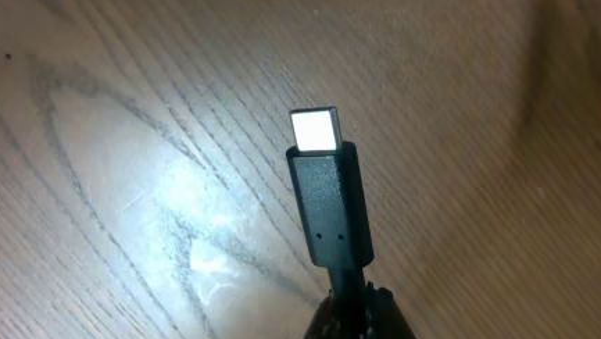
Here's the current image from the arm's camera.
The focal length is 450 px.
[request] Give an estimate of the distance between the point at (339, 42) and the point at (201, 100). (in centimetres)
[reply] 7.8
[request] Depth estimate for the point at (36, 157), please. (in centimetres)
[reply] 26.7
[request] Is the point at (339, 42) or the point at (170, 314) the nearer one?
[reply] point at (339, 42)
